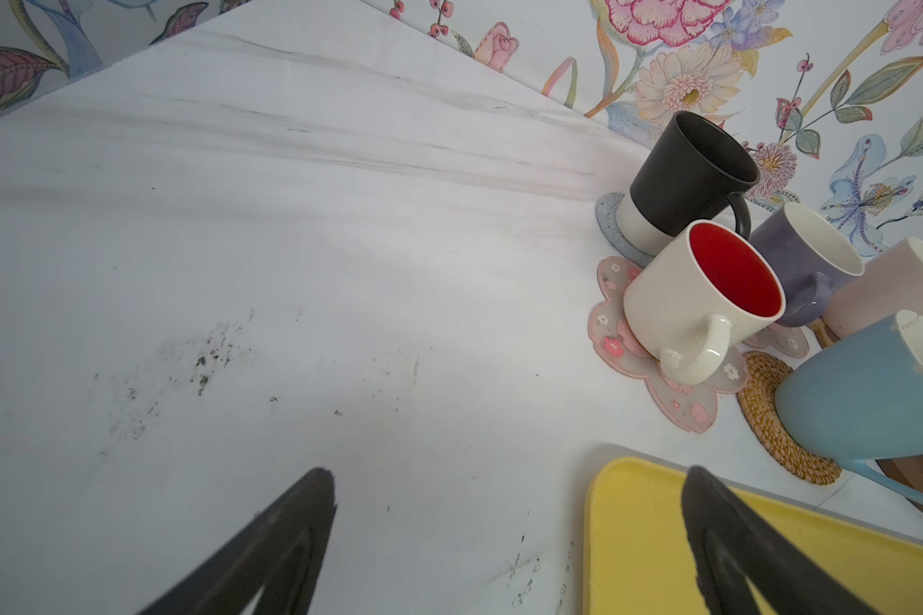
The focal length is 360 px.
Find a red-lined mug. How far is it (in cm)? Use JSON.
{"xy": [704, 297], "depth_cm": 24.0}
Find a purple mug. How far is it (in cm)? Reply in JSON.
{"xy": [815, 261], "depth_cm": 31.5}
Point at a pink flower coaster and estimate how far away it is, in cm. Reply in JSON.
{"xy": [686, 404], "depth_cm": 28.3}
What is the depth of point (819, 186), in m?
0.583
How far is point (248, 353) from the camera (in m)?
0.191
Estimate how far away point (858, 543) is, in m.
0.266
